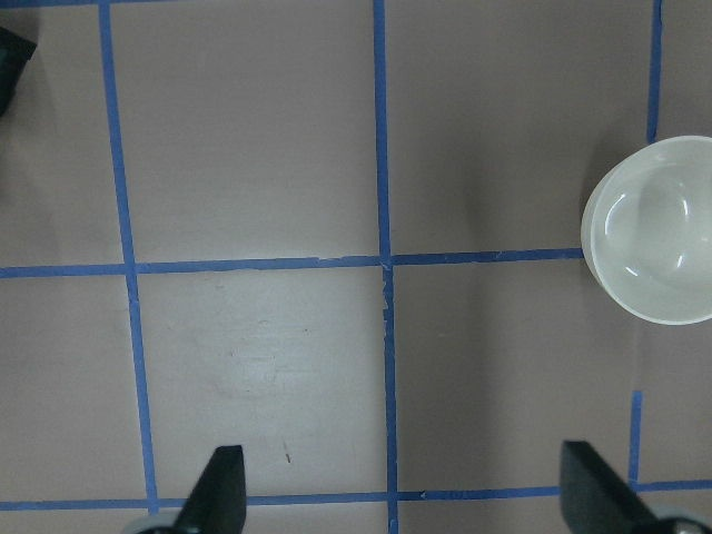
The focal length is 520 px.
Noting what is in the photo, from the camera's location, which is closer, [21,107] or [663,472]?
[21,107]

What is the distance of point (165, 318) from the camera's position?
0.490 m

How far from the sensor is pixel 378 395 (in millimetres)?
502

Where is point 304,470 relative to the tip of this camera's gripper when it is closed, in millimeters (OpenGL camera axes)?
(-67, -142, -353)

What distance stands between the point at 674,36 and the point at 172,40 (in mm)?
442

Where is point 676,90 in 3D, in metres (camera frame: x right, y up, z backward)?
(0.284, 0.160, -0.460)

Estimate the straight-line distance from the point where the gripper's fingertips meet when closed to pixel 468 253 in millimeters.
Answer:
341

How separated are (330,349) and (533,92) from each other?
0.981 feet

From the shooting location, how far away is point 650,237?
1.570 ft

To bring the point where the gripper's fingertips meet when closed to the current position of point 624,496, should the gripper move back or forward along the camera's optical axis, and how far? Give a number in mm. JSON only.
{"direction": "back", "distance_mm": 47}

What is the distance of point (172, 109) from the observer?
461mm

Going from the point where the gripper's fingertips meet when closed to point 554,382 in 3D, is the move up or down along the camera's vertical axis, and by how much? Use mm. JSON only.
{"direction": "down", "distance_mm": 52}

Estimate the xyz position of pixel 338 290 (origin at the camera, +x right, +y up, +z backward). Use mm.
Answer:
(-19, -21, -486)

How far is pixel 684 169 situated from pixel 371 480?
16.05 inches

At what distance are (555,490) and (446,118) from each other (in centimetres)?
38.0

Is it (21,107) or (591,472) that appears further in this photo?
(21,107)

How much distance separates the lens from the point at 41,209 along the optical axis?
0.475 m

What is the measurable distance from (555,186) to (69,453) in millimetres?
535

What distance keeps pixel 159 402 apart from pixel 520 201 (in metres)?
0.393

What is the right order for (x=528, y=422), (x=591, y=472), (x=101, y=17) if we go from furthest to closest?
(x=528, y=422), (x=101, y=17), (x=591, y=472)

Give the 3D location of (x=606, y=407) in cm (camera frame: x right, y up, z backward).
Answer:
(24.2, -13.6, -50.4)

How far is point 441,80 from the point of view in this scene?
0.458 metres

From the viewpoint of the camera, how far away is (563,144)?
46.6 cm

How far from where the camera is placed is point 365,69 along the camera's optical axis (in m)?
0.456

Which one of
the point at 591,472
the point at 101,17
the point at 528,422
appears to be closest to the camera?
the point at 591,472

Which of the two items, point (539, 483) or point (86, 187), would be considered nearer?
point (86, 187)

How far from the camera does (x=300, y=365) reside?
0.497 metres
